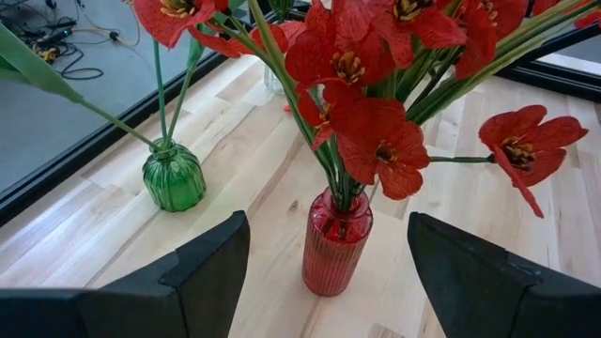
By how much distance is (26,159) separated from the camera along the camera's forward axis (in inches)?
59.53

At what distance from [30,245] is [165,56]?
2.18 m

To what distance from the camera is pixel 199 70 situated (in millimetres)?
547

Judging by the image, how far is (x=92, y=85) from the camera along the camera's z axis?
75.92 inches

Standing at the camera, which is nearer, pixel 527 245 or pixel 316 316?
pixel 316 316

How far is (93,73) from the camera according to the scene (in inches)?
79.15

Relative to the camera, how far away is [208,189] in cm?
38.8

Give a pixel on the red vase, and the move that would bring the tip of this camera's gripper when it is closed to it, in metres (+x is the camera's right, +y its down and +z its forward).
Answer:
[337,246], offset (0.016, 0.039, 0.126)

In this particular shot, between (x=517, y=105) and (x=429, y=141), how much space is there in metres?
0.22

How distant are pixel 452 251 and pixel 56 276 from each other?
37.7cm

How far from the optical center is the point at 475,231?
36.8cm

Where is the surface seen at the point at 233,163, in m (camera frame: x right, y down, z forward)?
(-0.096, -0.011, 0.418)

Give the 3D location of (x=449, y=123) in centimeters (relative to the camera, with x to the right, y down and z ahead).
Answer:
(24.2, -8.0, 50.2)

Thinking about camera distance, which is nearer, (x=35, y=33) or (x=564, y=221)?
(x=564, y=221)

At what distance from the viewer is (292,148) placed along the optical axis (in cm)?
44.4

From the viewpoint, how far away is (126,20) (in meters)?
2.51

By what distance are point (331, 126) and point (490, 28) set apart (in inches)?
2.24

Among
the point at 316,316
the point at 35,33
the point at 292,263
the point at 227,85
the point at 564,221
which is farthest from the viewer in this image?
the point at 35,33
